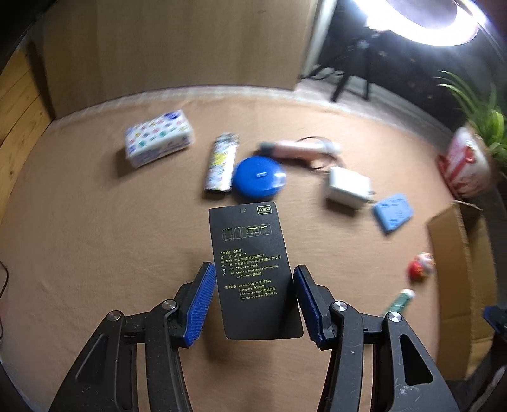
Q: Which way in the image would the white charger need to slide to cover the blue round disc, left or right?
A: Left.
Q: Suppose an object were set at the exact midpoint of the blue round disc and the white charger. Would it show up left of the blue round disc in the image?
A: No.
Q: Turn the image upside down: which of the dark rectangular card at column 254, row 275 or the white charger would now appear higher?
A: The dark rectangular card.
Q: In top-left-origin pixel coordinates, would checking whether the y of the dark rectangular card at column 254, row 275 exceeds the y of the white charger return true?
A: Yes.
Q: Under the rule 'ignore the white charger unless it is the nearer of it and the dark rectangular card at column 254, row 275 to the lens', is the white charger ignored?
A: Yes.
